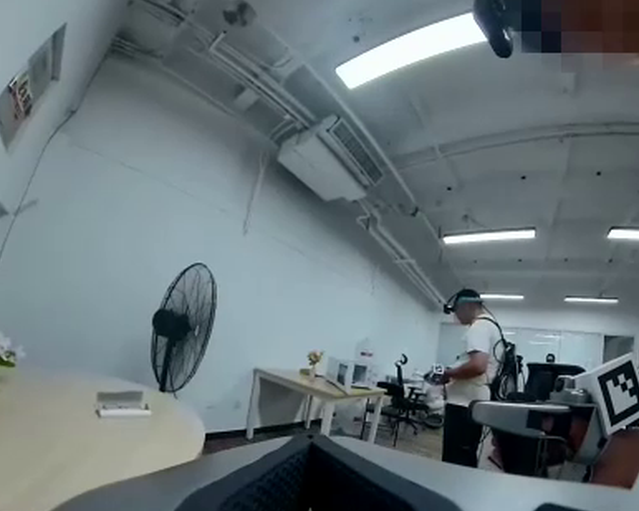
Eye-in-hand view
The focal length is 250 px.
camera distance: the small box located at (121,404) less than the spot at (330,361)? Yes.
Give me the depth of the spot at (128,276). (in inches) 63.9 in.
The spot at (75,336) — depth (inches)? 48.7 in.
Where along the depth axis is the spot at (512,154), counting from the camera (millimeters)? 2994 mm.
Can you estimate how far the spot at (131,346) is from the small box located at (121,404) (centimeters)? 124.0 cm.
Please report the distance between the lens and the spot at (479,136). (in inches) 109.8 in.
